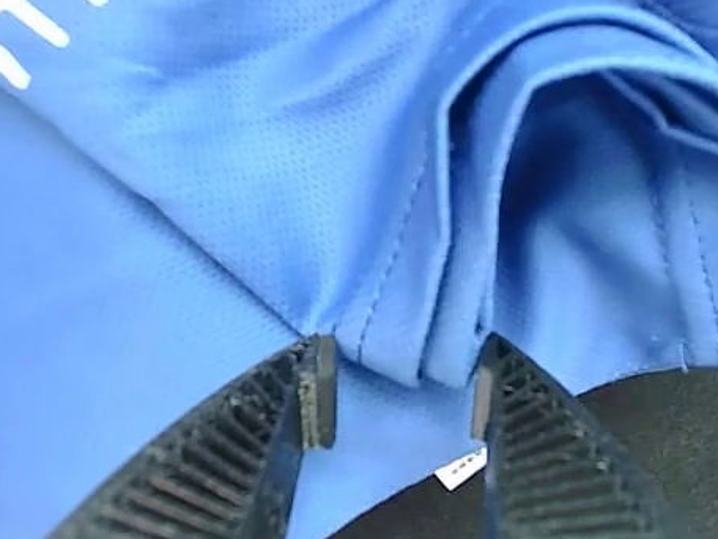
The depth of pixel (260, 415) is eleven centimetres.
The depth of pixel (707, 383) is nineteen centimetres.
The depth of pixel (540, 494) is nine centimetres.
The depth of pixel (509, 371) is twelve centimetres.
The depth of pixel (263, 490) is ten centimetres.
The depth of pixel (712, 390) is nineteen centimetres.
